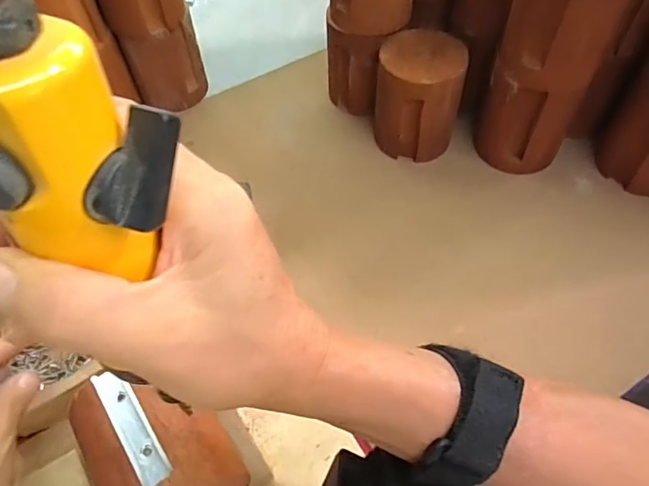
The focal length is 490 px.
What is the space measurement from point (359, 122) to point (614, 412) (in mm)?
382

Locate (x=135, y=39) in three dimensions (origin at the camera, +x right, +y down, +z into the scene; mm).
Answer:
(-185, -199, 473)

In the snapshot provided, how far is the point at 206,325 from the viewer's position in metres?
0.145

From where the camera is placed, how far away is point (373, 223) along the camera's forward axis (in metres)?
0.460

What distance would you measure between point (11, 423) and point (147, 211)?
239mm

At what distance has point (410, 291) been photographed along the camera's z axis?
16.44 inches

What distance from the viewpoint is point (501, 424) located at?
0.196 metres

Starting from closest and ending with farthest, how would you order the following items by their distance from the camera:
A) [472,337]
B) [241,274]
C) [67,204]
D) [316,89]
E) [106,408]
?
1. [67,204]
2. [241,274]
3. [106,408]
4. [472,337]
5. [316,89]

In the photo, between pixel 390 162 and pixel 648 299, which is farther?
pixel 390 162

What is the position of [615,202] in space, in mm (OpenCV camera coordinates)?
(266, -37, 454)

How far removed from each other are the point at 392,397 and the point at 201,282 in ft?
0.288

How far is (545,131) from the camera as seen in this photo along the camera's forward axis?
436 mm

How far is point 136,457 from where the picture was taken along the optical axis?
0.908ft

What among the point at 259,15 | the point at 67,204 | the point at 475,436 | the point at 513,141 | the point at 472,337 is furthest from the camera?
the point at 259,15

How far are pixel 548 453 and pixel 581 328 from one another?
0.225 meters

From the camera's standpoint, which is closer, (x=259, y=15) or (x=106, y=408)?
(x=106, y=408)

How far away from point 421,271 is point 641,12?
26.5 centimetres

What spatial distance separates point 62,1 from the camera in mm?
411

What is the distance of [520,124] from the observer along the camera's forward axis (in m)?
0.440

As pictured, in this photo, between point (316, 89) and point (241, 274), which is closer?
point (241, 274)

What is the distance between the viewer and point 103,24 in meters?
0.455

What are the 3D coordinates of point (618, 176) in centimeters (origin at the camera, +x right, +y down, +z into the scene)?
(27.3, -6.2, 46.2)

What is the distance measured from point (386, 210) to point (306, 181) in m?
0.084
